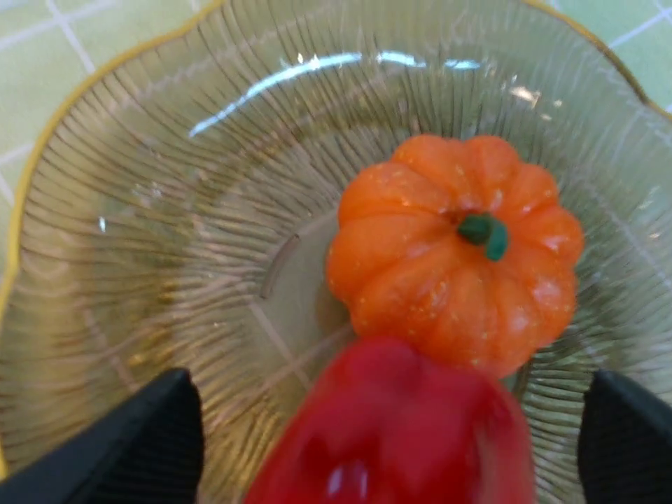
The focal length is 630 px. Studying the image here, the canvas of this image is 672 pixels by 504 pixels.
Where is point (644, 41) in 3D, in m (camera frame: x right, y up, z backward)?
(0.162, 0.111, -0.326)

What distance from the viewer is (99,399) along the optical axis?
0.213m

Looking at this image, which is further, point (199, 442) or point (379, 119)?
point (379, 119)

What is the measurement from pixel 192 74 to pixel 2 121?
0.072 meters

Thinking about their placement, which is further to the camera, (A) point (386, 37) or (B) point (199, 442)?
(A) point (386, 37)

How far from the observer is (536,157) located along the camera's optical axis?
271 millimetres

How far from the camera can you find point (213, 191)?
24.3 centimetres

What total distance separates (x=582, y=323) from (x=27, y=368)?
0.659 ft

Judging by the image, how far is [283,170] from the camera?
24.7cm

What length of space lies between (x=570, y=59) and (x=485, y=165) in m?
0.108

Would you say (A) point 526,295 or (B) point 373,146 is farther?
(B) point 373,146

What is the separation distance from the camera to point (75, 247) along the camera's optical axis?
0.220 m

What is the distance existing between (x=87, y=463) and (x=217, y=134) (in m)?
0.179

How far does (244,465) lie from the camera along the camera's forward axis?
0.218 metres

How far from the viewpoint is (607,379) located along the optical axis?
10.7cm

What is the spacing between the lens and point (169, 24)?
10.68 inches

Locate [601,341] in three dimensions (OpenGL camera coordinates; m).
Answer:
(0.108, -0.036, -0.250)

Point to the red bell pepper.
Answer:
[404,427]
